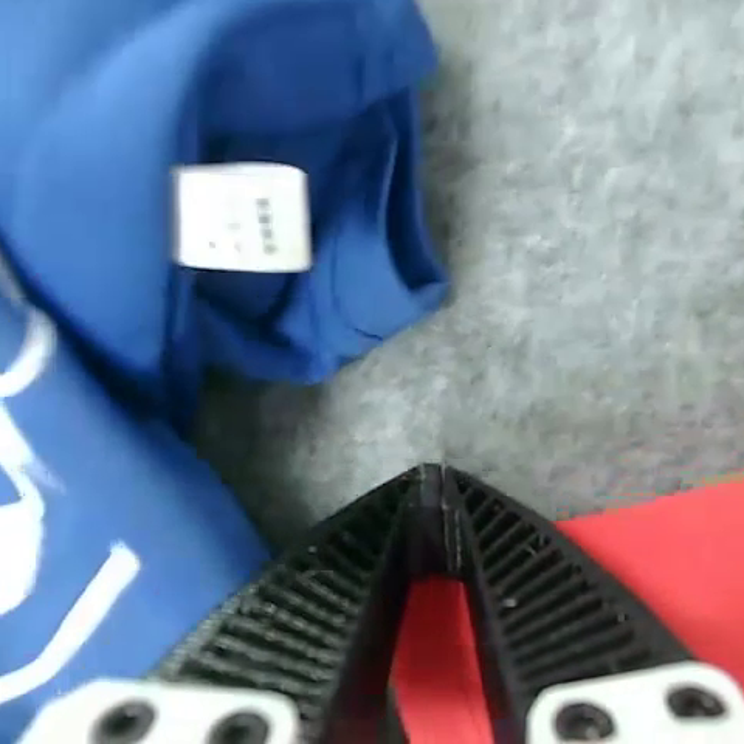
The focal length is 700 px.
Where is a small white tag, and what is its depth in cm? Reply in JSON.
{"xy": [242, 217], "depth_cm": 8.7}
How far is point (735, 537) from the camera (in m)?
0.11
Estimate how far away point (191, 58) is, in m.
0.08
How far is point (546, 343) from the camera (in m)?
0.12
